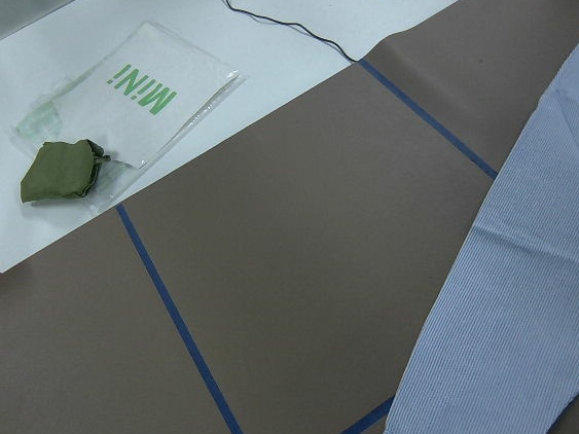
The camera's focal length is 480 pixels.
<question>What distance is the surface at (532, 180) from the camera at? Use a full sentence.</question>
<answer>The surface at (532, 180) has a depth from the camera of 22.1in.</answer>
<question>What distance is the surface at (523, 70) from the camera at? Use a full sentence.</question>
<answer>The surface at (523, 70) has a depth from the camera of 25.6in.</answer>
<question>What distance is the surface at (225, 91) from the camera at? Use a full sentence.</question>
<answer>The surface at (225, 91) has a depth from the camera of 34.3in.</answer>
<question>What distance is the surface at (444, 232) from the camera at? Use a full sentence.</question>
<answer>The surface at (444, 232) has a depth from the camera of 21.5in.</answer>
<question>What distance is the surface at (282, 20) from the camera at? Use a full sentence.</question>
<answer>The surface at (282, 20) has a depth from the camera of 37.2in.</answer>
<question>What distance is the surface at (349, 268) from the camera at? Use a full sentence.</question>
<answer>The surface at (349, 268) has a depth from the camera of 21.4in.</answer>
